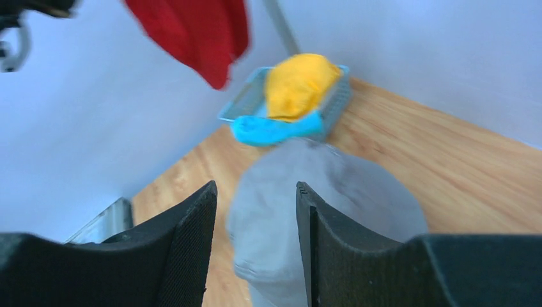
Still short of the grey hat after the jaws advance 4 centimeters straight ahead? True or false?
true
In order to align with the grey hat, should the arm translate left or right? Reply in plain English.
Should be right.
